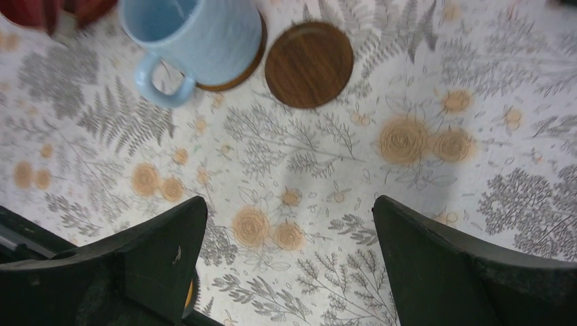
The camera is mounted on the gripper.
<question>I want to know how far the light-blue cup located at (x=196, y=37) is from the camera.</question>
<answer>23.6cm or so.</answer>
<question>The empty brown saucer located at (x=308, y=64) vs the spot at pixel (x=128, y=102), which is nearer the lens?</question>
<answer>The empty brown saucer located at (x=308, y=64) is closer.</answer>
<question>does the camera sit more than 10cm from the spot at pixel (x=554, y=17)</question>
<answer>Yep</answer>
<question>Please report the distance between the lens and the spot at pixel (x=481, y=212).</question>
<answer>Its depth is about 24.5cm.</answer>
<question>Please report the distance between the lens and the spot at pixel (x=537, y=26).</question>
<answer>Depth: 24.0cm.</answer>
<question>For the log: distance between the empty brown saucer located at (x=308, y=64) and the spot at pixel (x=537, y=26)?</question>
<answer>That's roughly 19.3cm.</answer>
